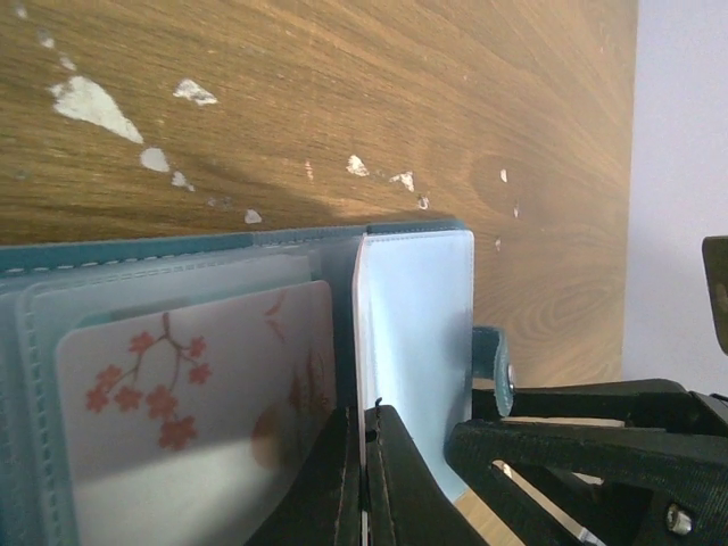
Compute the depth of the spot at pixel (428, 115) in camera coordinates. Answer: 15.2cm.
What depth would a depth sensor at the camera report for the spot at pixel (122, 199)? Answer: 7.6cm.
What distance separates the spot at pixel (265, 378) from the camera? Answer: 9.0cm.
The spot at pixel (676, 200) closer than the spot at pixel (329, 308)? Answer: No.
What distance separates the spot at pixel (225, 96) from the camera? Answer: 9.1cm.
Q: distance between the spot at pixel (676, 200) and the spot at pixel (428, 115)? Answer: 46.4cm.
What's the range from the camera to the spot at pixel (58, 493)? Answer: 6.3cm.
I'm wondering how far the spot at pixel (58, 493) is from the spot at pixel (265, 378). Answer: 3.7cm.
